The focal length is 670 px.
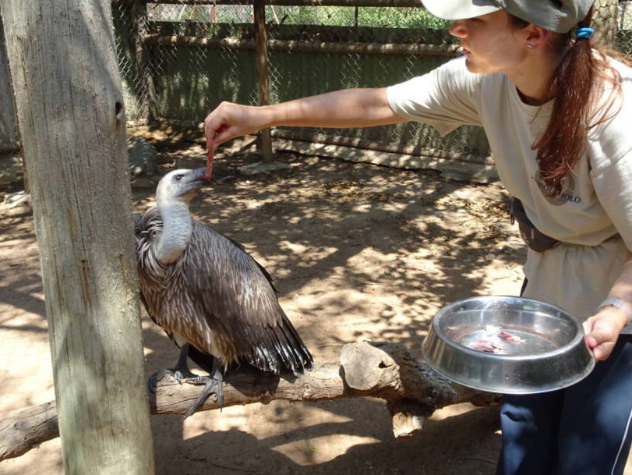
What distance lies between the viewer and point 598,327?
154 cm

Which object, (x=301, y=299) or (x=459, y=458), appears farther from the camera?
(x=301, y=299)

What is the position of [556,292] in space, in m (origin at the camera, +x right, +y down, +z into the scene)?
(0.70, 0.16, 1.95)

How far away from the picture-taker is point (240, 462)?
302 centimetres

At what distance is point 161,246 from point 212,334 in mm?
409

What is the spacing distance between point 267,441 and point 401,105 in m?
1.76

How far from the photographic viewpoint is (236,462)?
302cm

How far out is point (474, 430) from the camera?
318 cm

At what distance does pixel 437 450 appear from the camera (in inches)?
121

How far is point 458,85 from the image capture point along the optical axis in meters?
2.03

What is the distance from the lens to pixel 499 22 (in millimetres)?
1616

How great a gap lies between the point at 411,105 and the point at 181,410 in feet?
4.74

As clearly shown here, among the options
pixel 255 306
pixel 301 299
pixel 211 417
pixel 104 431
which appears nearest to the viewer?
pixel 104 431

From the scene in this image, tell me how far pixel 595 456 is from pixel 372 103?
1247 millimetres

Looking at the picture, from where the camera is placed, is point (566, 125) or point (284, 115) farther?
point (284, 115)

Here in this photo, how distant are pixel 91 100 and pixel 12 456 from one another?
1289 millimetres

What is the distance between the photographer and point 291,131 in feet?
27.6

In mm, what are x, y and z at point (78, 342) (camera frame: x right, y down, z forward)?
(-660, 291, 1926)

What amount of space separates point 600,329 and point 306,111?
3.83 feet

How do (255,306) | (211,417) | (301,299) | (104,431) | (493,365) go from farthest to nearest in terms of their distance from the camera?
1. (301,299)
2. (211,417)
3. (255,306)
4. (104,431)
5. (493,365)

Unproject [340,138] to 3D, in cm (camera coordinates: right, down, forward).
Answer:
(29, -119, 805)

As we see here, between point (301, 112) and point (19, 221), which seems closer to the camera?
point (301, 112)

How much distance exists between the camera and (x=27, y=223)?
6.00 metres
